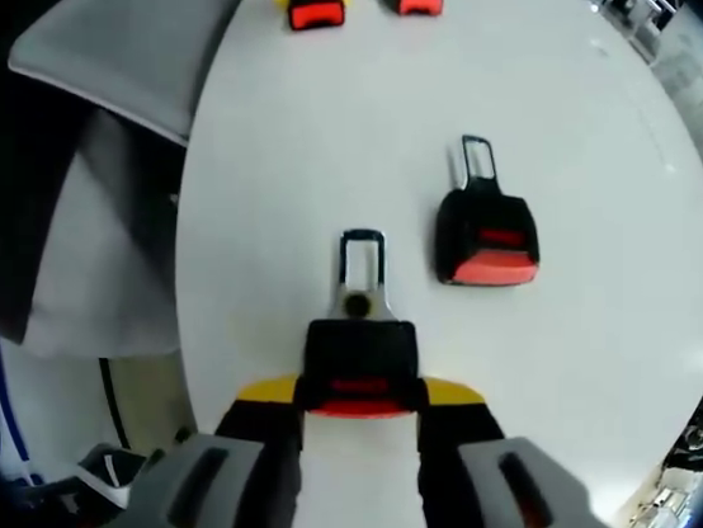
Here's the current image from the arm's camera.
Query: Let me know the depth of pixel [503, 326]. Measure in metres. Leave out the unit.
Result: 0.132
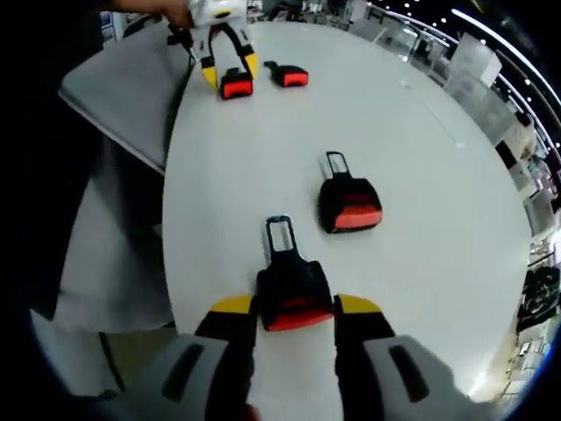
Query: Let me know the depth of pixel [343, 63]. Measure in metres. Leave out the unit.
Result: 0.383
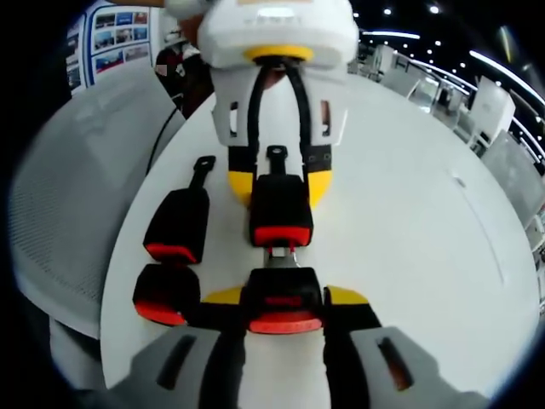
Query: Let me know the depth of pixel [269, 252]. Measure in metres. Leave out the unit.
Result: 0.146
